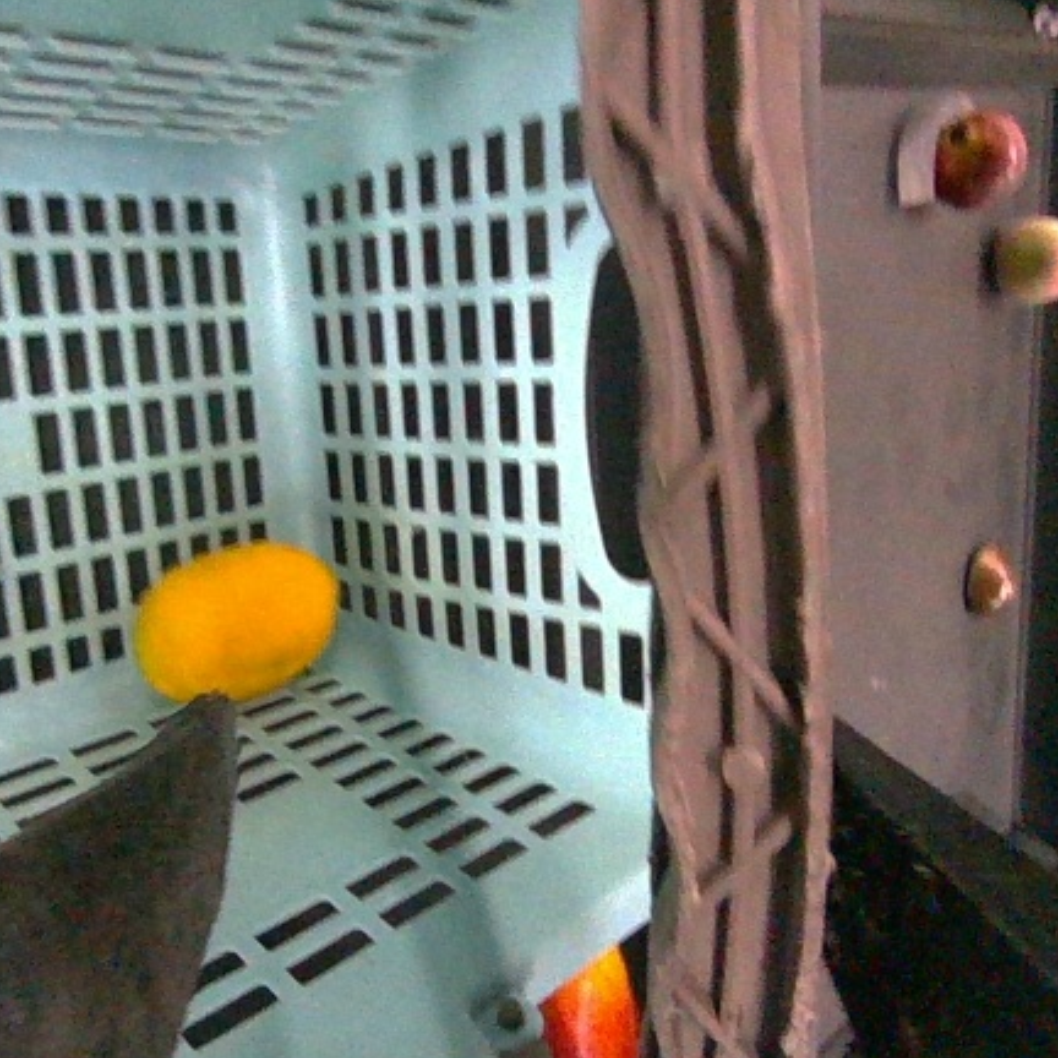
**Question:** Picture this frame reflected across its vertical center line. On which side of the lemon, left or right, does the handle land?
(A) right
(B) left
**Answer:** B

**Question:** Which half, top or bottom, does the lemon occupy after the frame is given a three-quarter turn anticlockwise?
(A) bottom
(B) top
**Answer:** B

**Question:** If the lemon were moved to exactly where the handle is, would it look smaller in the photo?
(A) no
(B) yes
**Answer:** A

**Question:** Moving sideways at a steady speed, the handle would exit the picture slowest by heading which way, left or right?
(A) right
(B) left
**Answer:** B

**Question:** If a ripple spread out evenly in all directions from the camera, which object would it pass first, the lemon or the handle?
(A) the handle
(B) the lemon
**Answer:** A

